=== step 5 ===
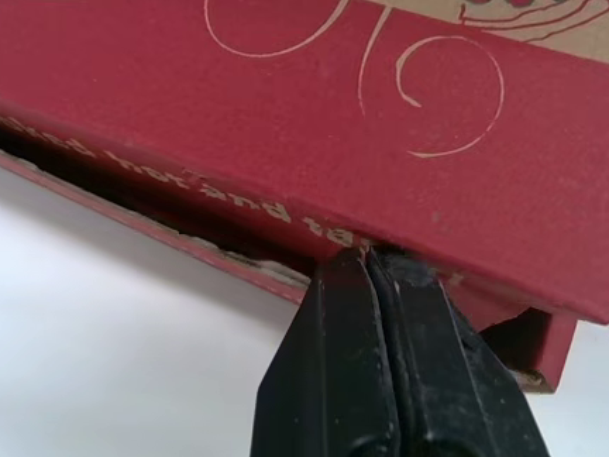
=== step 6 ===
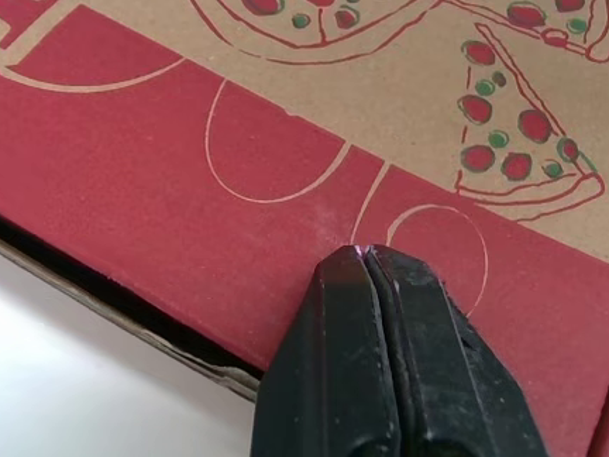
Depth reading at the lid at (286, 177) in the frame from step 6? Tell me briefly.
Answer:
Looks like 10.9 cm.
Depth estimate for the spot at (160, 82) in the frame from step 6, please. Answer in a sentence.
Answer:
The spot at (160, 82) in the frame from step 6 sits about 11.8 cm away.
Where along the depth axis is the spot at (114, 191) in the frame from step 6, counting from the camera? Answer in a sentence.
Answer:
It's about 10.7 cm away.
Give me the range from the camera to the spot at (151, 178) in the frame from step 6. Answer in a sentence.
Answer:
The camera is 10.8 cm from the spot at (151, 178) in the frame from step 6.
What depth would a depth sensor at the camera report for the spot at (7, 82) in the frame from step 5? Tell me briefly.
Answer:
Depth: 11.4 cm.
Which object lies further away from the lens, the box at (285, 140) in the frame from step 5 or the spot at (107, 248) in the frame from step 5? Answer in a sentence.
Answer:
The spot at (107, 248) in the frame from step 5 sits farther back.
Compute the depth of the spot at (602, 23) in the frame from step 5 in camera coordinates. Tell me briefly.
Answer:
10.7 cm.
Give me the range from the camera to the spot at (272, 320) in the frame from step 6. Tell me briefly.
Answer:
About 9.7 cm from the camera.
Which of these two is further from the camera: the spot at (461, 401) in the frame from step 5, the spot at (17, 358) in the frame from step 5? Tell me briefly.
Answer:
the spot at (17, 358) in the frame from step 5
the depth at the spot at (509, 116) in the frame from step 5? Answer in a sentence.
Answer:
It's roughly 9.7 cm from the lens.
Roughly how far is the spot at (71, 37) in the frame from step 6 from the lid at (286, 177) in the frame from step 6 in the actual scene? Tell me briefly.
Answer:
About 6.0 cm apart.
